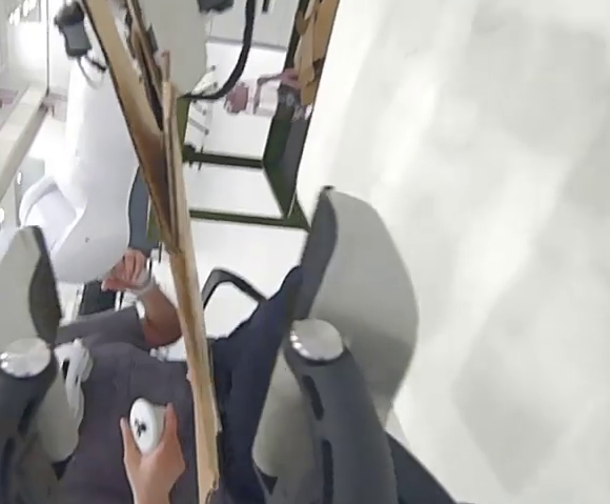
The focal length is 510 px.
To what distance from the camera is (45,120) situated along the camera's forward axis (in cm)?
628.4

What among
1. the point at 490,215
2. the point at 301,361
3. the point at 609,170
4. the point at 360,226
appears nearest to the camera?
the point at 301,361

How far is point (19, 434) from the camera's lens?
6.7cm

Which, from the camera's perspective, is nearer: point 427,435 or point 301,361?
point 301,361

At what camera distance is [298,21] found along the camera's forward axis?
1.127 meters

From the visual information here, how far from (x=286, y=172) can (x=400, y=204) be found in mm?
799

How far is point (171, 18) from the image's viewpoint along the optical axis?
244mm

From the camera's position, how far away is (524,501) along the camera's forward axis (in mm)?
308

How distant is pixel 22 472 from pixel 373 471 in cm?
5.0

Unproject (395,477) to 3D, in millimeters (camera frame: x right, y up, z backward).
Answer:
(13, -34, -82)

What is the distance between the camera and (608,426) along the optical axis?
259 mm

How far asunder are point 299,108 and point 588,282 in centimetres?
94.7

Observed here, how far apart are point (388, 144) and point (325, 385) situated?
0.412 m

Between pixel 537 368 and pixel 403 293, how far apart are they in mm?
234

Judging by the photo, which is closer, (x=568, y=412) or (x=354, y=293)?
(x=354, y=293)

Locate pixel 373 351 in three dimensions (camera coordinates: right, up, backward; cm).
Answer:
(1.1, -1.8, -9.6)

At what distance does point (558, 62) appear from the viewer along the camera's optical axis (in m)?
0.292

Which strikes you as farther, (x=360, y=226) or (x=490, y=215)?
(x=490, y=215)

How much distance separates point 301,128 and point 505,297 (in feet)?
2.986

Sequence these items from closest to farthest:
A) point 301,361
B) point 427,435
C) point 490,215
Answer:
point 301,361 < point 490,215 < point 427,435

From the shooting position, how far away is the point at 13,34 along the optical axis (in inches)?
238.80

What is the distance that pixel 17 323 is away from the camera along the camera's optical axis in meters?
0.083

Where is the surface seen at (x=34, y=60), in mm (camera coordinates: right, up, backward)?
(-3800, 2723, -6300)
